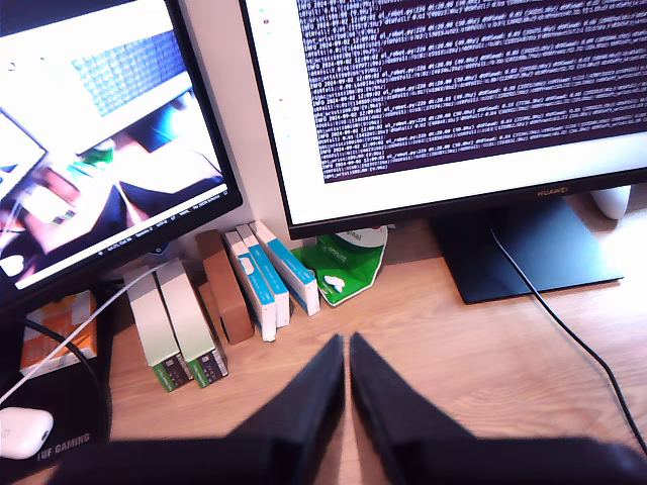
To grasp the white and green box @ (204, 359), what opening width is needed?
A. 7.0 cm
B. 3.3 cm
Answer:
B.
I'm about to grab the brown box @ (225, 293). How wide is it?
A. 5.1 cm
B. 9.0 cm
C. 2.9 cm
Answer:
C.
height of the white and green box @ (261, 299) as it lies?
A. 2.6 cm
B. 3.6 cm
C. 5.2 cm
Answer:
C.
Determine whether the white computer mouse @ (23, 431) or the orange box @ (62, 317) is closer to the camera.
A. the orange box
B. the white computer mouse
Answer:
B.
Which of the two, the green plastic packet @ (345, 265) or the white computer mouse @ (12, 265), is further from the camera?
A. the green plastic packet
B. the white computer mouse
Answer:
A.
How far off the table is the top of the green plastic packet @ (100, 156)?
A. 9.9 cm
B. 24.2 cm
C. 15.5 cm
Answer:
B.
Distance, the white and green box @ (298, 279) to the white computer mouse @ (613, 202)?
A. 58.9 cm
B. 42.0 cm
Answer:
B.
